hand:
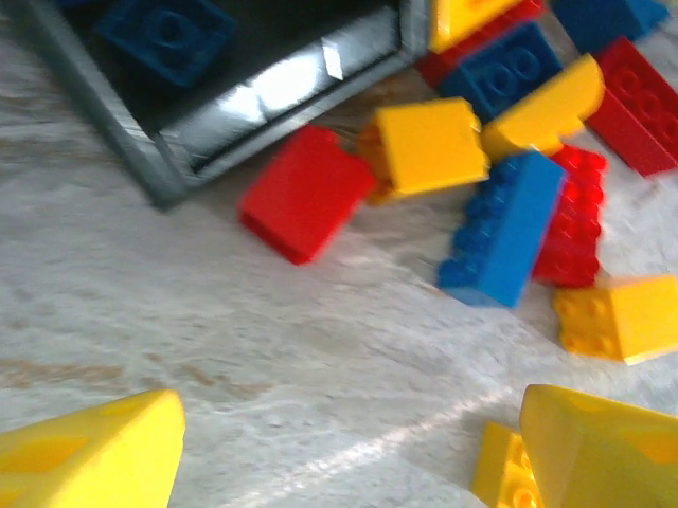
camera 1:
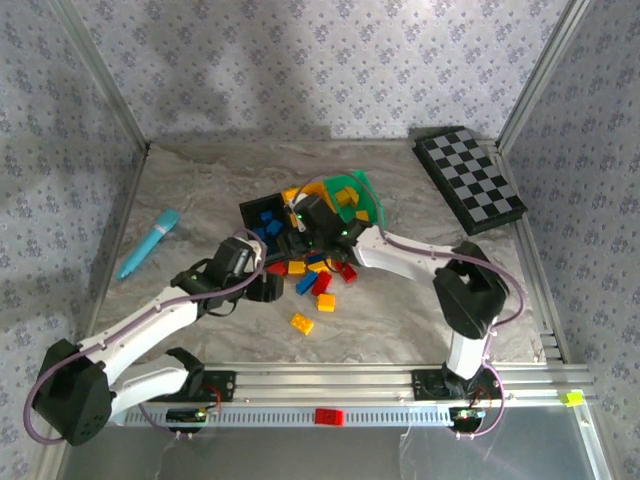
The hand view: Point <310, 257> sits 14 centimetres from the camera.
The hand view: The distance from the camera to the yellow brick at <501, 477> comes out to 17 centimetres.
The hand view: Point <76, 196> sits 15 centimetres from the camera.
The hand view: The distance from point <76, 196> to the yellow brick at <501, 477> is 20 centimetres.
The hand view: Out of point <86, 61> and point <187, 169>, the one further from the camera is point <187, 169>.
